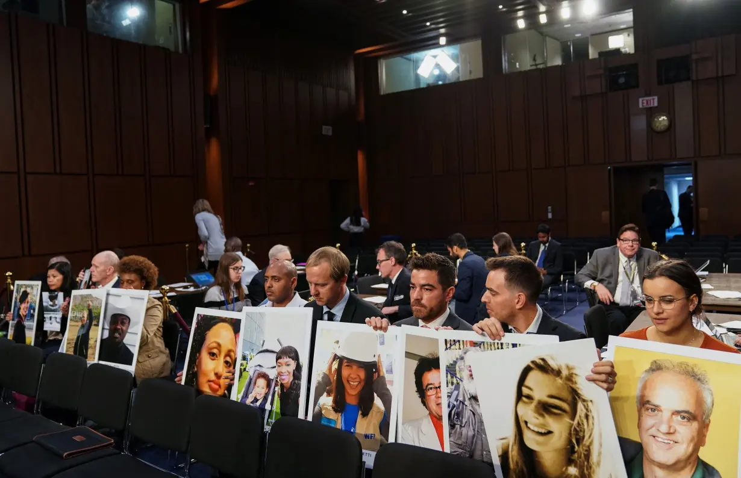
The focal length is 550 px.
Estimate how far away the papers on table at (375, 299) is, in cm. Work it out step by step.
Opposite edges: (362, 297), (386, 297)
Actual size ~ 24.7 cm
Size in pixels = 386 - 362 = 24 px
Depth = focal length * actual size / size in pixels = 550 * 24.7 / 24 = 566.0 cm
